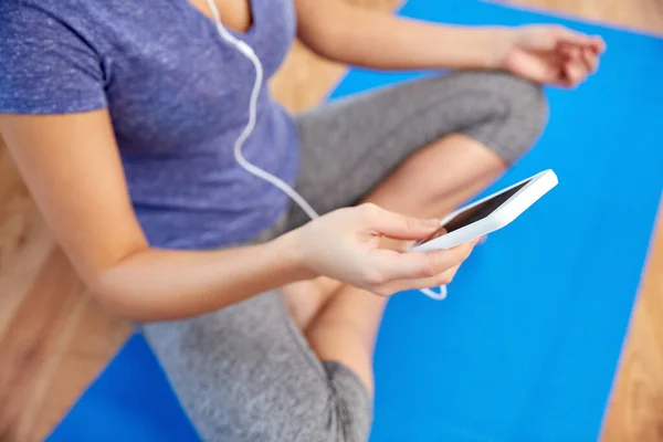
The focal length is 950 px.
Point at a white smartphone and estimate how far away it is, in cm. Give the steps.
Location: (487, 213)
Endpoints: (412, 251), (556, 177)
Size in pixels = √((556 − 412)² + (251 − 177)²) = 162 px
Actual size ≈ 10.5 cm
Depth = focal length × actual size ÷ size in pixels = 950 × 10.5 ÷ 162 = 61.6 cm
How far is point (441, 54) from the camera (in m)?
0.89
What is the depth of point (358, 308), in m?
0.85
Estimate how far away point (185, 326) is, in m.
0.78
